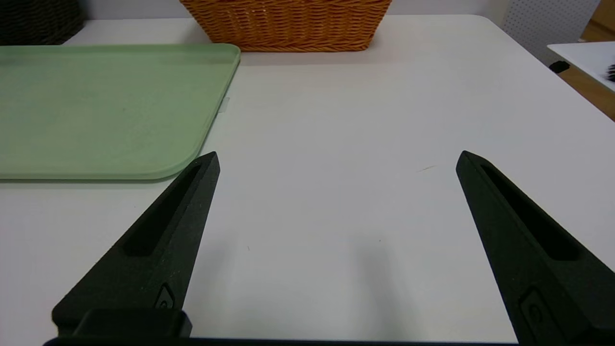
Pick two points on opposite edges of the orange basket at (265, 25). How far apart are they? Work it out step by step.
True size ≈ 23.5 cm
Edges: (201, 25), (377, 25)
Apparent size = 377 - 201 = 176 px
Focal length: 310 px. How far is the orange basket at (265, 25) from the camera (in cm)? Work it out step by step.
Depth = focal length * true size / apparent size = 310 * 23.5 / 176 = 41.4 cm
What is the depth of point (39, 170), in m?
0.257
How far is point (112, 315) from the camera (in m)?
0.062
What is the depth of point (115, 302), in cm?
6.5
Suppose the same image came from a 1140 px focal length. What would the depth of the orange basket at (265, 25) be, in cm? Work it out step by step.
Depth = focal length * true size / apparent size = 1140 * 23.5 / 176 = 152.2 cm
